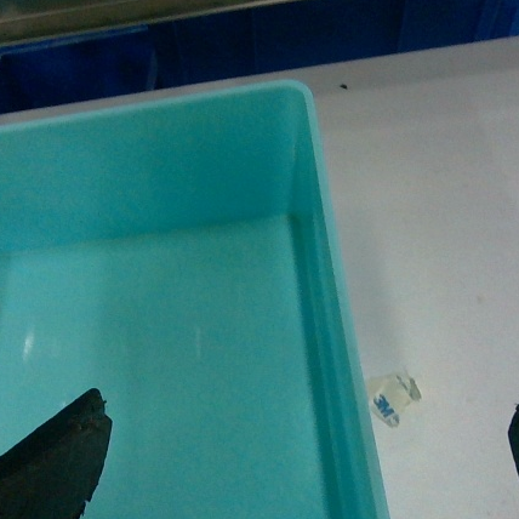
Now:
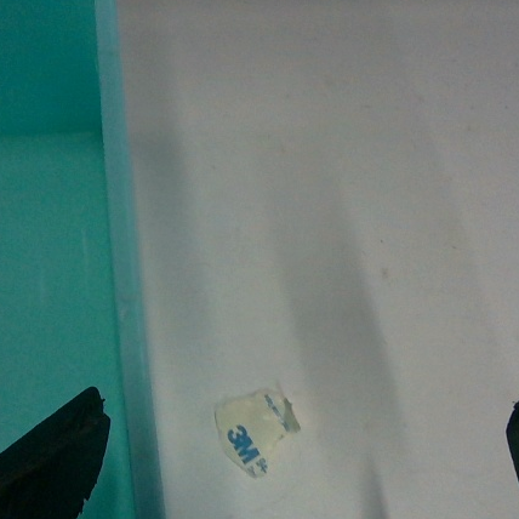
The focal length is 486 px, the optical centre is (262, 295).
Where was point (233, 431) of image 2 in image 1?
[376, 397]
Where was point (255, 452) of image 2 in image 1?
[391, 411]
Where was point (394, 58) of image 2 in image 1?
[486, 149]
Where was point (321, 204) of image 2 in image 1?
[433, 254]
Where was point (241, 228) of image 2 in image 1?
[378, 272]
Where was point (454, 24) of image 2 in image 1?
out of view
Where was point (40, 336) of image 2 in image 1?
[258, 338]
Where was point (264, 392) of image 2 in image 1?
[396, 374]
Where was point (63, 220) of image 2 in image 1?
[268, 270]
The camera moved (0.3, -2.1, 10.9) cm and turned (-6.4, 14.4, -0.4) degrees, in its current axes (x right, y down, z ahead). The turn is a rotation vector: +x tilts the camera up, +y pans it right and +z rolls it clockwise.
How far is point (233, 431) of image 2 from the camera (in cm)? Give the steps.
Match in image 1: (376, 397)
Lens distortion: small
With the camera's turn undone = (376, 397) rotated by (6.4, -14.4, 0.4) degrees = (250, 340)
Shift in y = 340 - 431 = -91 px
Pixels from centre = 340 - 295 = 45 px
Depth = (focal length * move down - pixels from centre * move ahead) / shift = (486 * (-2.1) - 45 * 10.9) / (-91) = (-1020.6 - 490.5) / (-91) = -1511.1 / (-91) = 16.6 cm
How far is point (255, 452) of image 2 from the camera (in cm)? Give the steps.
Match in image 1: (391, 411)
Lens distortion: small
With the camera's turn undone = (391, 411) rotated by (6.4, -14.4, 0.4) degrees = (264, 352)
Shift in y = 352 - 452 = -100 px
Pixels from centre = 352 - 295 = 57 px
Depth = (focal length * move down - pixels from centre * move ahead) / shift = (486 * (-2.1) - 57 * 10.9) / (-100) = (-1020.6 - 621.3) / (-100) = -1641.9 / (-100) = 16.4 cm
